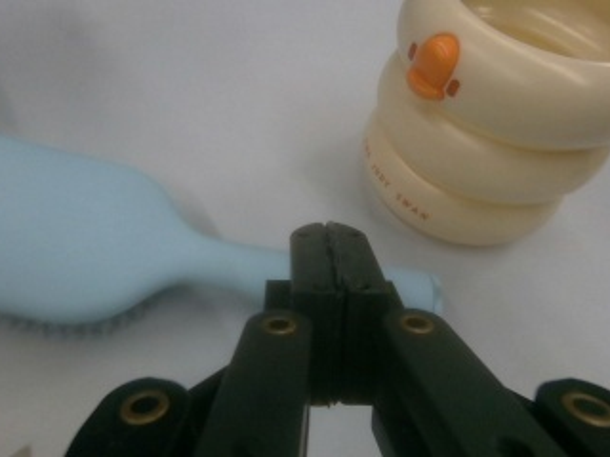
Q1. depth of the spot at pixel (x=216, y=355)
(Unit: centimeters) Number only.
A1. 17.1

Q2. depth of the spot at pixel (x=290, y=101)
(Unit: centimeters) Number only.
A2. 26.1

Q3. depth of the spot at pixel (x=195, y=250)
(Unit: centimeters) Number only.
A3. 15.8

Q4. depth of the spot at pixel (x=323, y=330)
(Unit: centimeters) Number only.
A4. 7.6

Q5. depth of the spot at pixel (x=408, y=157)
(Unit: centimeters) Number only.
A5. 18.6

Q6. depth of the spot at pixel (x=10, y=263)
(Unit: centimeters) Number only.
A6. 14.0

